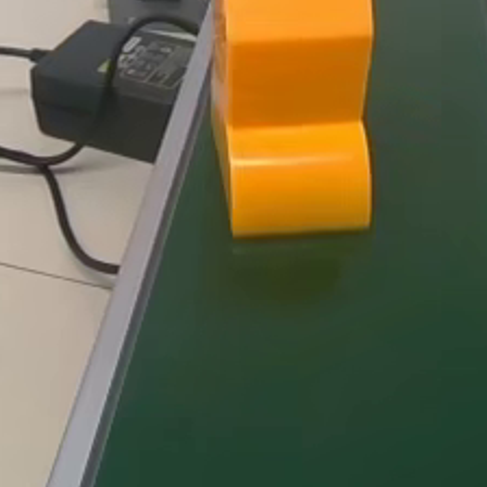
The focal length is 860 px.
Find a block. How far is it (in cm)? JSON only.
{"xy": [292, 64], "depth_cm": 19.6}
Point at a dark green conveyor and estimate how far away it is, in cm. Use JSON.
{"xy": [359, 440], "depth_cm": 16.1}
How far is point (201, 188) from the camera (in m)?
0.225
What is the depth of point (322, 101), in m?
0.202
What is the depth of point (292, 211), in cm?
20.6
